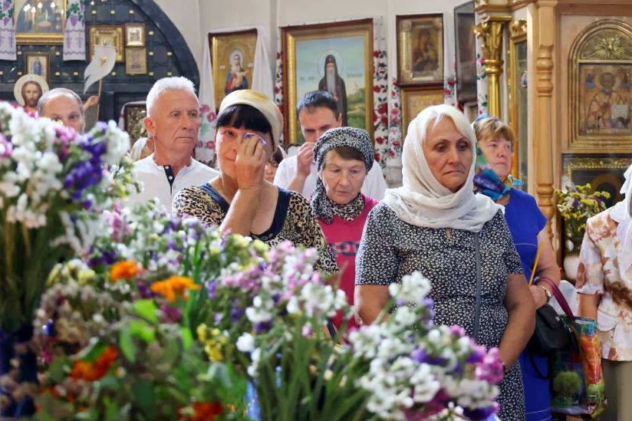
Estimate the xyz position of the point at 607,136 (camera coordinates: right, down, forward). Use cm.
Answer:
(165, -42, 629)

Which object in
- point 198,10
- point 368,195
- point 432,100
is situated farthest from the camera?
point 198,10

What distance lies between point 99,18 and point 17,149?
13787 mm

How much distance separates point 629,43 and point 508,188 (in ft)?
7.29

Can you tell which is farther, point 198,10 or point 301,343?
point 198,10

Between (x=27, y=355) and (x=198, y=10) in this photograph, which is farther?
(x=198, y=10)

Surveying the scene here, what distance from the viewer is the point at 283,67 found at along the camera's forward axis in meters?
13.6

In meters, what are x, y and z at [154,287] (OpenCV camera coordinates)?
(-0.20, 0.10, 1.38)

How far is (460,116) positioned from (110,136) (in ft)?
7.03

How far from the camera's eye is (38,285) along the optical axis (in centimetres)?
147

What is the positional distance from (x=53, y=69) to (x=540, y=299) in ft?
37.5

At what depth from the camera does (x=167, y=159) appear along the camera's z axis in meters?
4.21

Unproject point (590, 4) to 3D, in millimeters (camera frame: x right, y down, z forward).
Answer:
(1517, -1137, 6130)

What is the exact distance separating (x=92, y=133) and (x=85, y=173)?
0.25ft

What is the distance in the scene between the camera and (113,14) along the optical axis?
14.7m

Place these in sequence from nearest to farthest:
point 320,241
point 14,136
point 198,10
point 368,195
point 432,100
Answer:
1. point 14,136
2. point 320,241
3. point 368,195
4. point 432,100
5. point 198,10

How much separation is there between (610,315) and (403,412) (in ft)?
11.6

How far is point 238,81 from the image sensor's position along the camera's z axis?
45.4 feet

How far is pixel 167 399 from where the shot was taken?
4.08 feet

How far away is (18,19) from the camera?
47.3 feet

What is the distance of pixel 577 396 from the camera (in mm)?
4129

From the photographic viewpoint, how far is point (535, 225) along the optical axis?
438cm

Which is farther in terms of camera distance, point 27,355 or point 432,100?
point 432,100
